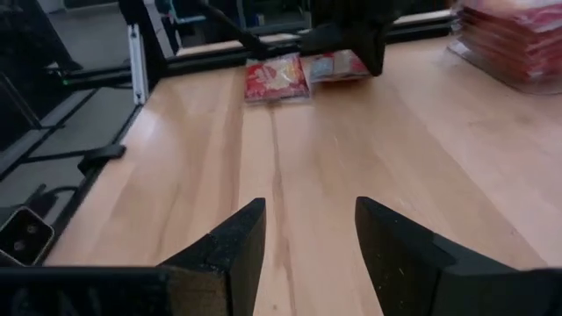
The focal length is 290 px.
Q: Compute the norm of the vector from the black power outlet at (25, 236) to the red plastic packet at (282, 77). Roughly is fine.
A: Just about 38 centimetres.
